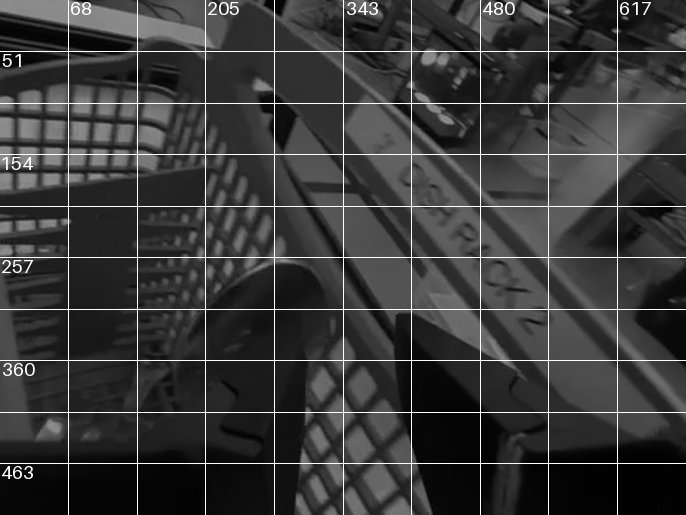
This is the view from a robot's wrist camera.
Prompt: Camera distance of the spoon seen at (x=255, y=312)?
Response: 0.127 metres

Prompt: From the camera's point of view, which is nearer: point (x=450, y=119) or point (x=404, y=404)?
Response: Point (x=404, y=404)

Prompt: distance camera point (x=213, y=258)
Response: 0.216 metres

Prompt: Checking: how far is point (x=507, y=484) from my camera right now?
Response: 0.063 metres

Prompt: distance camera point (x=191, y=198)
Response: 0.208 metres

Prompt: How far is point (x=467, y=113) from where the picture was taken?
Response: 2.978 metres

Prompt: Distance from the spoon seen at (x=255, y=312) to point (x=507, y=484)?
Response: 0.078 metres

